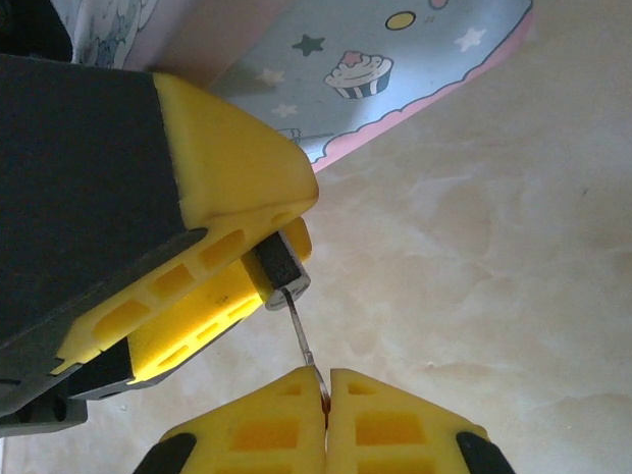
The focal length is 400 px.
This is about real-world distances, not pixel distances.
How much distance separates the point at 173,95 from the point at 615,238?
12.3 cm

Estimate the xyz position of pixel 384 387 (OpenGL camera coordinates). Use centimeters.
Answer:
(1.4, -3.0, -8.0)

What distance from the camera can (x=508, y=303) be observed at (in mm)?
127

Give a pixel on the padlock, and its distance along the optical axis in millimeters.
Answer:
[279, 271], 94 millimeters

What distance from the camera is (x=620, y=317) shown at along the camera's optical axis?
0.363 feet

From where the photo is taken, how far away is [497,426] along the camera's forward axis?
0.12 meters

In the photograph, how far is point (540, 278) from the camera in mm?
123

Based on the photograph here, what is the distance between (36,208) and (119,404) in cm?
21.7

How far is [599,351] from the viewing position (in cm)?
11.2

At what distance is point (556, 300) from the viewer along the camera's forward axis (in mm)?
120

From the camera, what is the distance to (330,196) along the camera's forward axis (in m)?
0.17

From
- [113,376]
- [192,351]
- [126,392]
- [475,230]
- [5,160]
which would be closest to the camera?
[5,160]

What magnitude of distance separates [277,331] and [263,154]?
0.11m

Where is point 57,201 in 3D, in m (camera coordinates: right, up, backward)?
(-0.041, 0.006, -0.064)

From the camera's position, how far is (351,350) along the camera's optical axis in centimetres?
15.6

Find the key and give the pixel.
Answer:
(302, 336)

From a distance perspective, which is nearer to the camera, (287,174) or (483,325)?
(287,174)

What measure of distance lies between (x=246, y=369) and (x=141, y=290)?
0.12 metres

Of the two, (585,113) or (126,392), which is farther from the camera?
(126,392)
